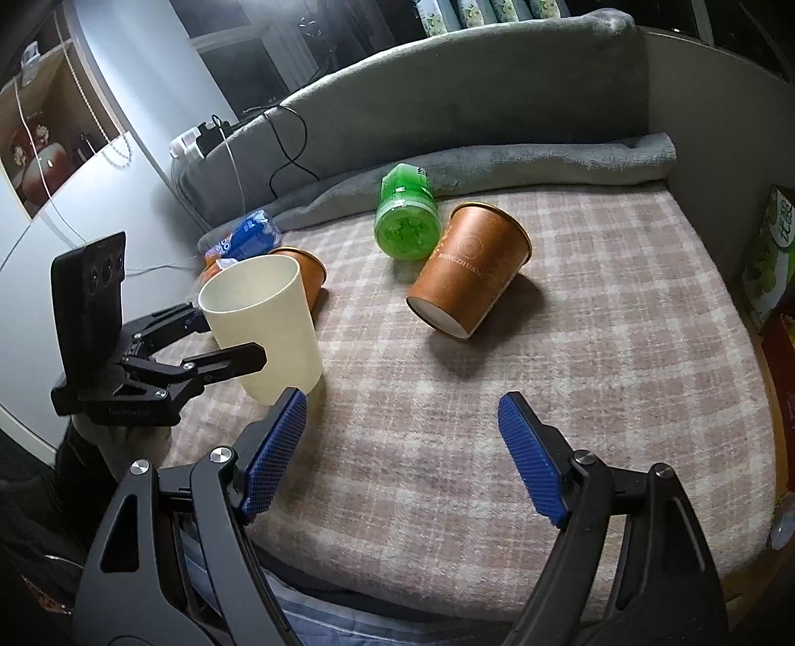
1. To keep a tool well away from the cup, on which side of the green bottle at [408, 219] should it wait, right or left in the image?
A. right B. left
A. right
2. Listing the cup and the green bottle at [408, 219] by position from left to right, someone accidentally reversed the order. Which ended up last, the green bottle at [408, 219] or the cup?
A. the cup B. the green bottle
A. the cup
3. Suppose you tipped the photo onto its side so its top edge faced right. Which of the green bottle at [408, 219] or the cup would sit nearer the left edge?
A. the green bottle B. the cup
B. the cup
4. Dragging both straight at the camera, does the green bottle at [408, 219] reach it before the cup?
A. yes B. no
B. no
5. If someone said the cup is nearer the camera than the green bottle at [408, 219], would they be wrong or right?
A. right B. wrong
A. right
